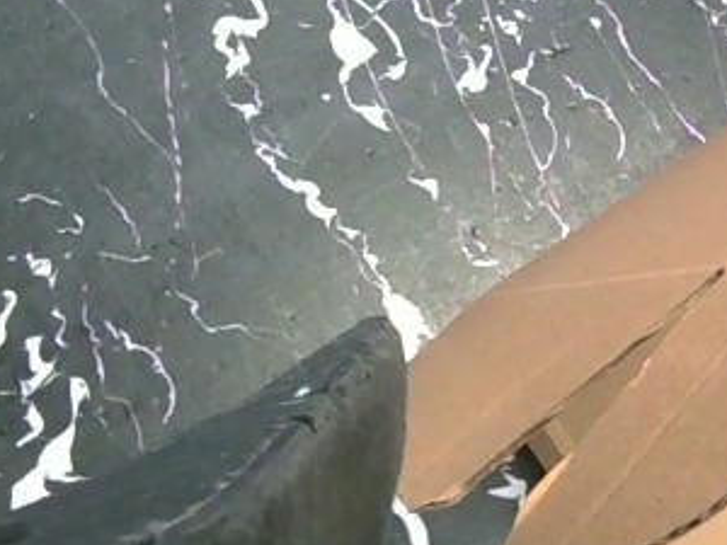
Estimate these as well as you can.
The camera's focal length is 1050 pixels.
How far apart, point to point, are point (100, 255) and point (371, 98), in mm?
110
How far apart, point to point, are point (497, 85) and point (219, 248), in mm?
120
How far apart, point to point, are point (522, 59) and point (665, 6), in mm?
66
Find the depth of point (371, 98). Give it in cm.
40.4
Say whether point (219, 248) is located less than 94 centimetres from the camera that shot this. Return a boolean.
true
